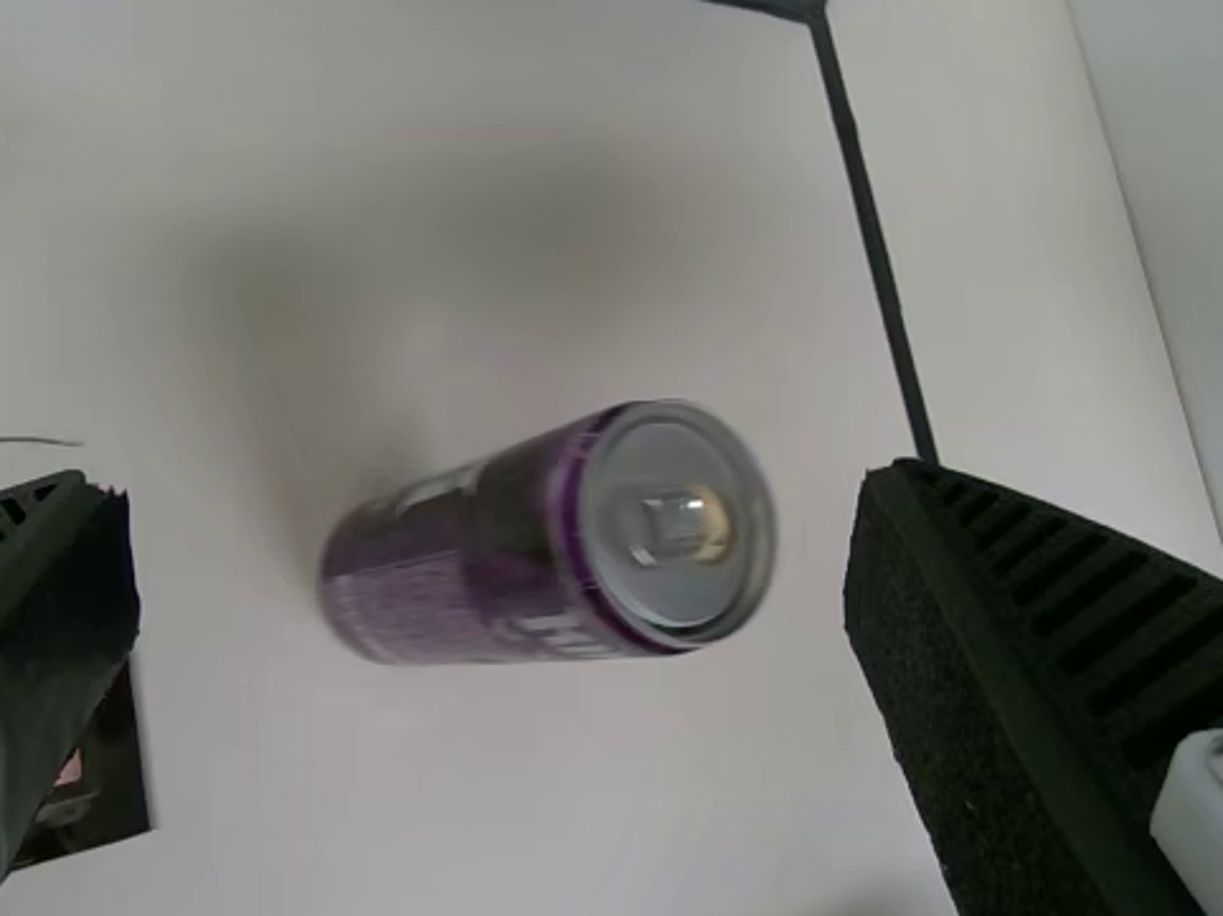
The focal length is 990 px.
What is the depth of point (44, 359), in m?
0.294
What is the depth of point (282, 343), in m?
0.337
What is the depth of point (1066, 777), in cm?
7.1
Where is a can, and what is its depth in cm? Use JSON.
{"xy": [617, 536], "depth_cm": 20.7}
